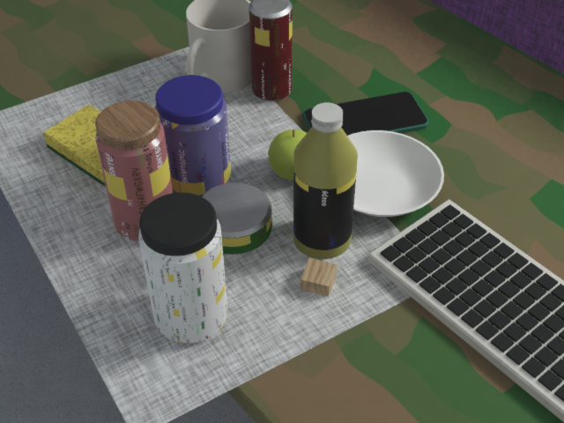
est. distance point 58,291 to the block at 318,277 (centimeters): 27.5
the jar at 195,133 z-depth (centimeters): 91.1
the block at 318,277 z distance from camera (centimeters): 87.5
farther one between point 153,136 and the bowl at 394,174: bowl at 394,174
